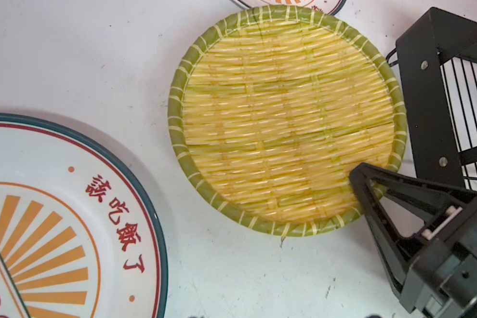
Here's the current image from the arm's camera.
<question>Ignore everything else; how wide is the yellow woven-look plate in millimetres?</question>
<answer>149 mm.</answer>
